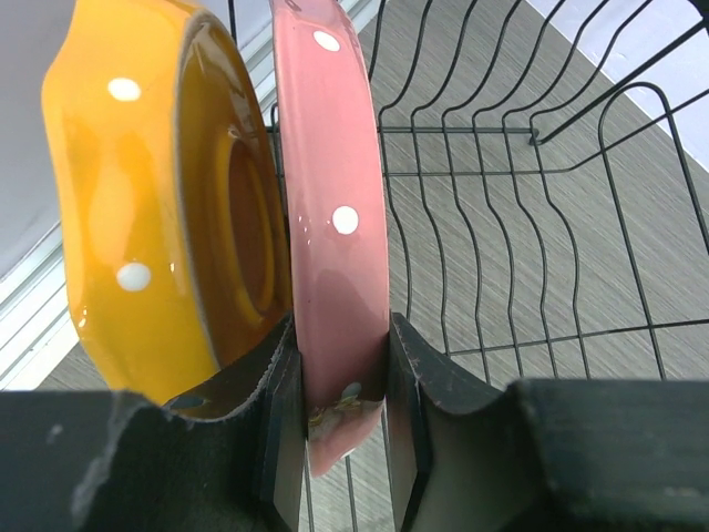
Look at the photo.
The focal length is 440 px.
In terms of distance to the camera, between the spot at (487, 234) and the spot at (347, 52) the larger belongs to the spot at (487, 234).
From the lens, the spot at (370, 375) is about 5 inches away.
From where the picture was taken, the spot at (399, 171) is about 13 inches away.
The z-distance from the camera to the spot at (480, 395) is 3 inches.
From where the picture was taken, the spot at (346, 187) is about 4 inches away.
